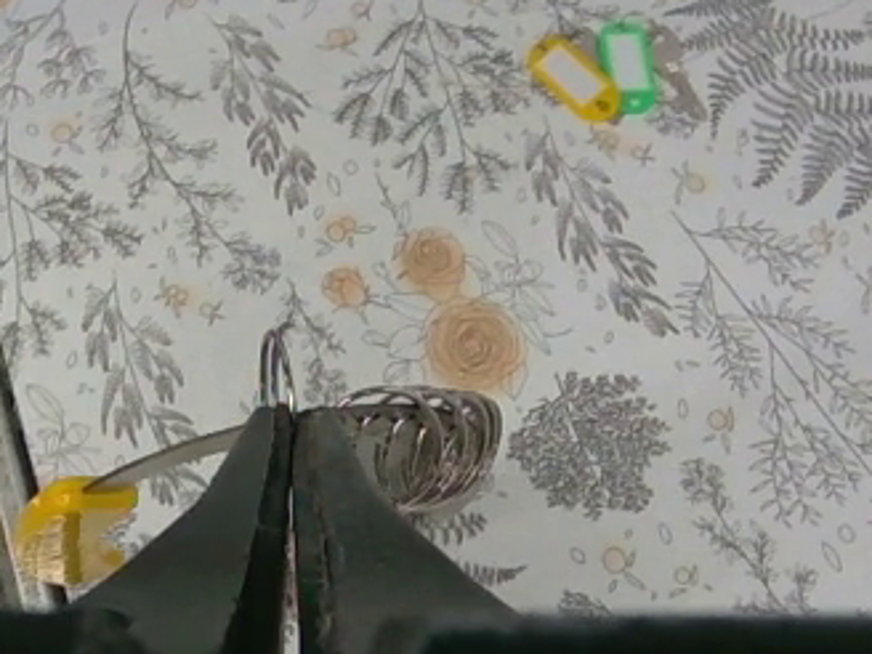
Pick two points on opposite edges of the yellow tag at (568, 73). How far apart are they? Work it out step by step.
Real size ≈ 5.0 cm
Edge pixels: (535, 45), (618, 116)
Size in pixels = √((618 - 535)² + (116 - 45)²) = 109 px
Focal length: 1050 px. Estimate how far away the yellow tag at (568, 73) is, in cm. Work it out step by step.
Distance = focal length · real size / size in pixels = 1050 · 5.0 / 109 = 48.2 cm
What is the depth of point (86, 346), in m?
0.423
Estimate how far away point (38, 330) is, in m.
0.425
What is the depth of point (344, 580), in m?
0.085
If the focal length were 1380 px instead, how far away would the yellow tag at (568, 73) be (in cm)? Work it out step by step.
Distance = focal length · real size / size in pixels = 1380 · 5.0 / 109 = 63.3 cm
